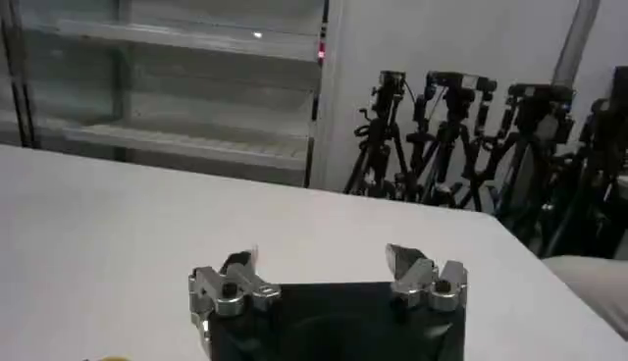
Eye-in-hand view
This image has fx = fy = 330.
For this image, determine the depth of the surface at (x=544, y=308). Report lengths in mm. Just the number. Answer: 383
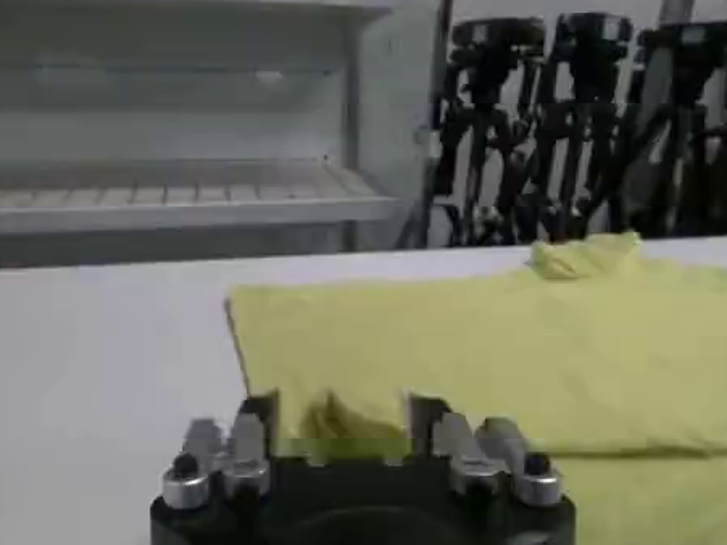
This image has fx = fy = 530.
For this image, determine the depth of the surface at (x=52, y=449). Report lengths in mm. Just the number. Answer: 246
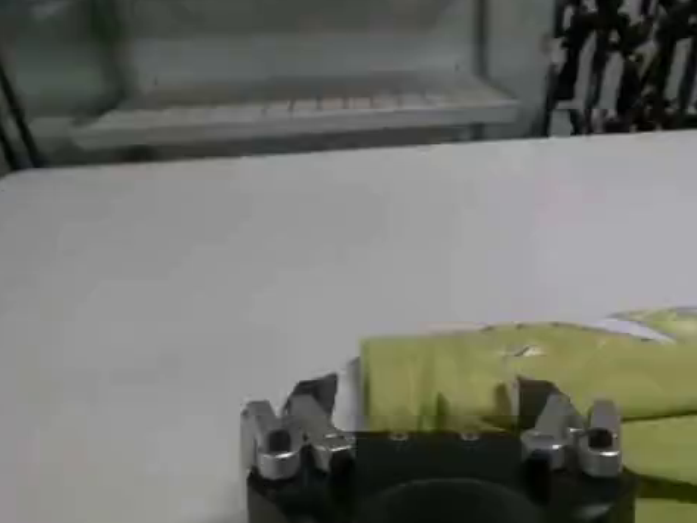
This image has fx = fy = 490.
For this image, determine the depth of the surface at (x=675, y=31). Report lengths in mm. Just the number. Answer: 1025
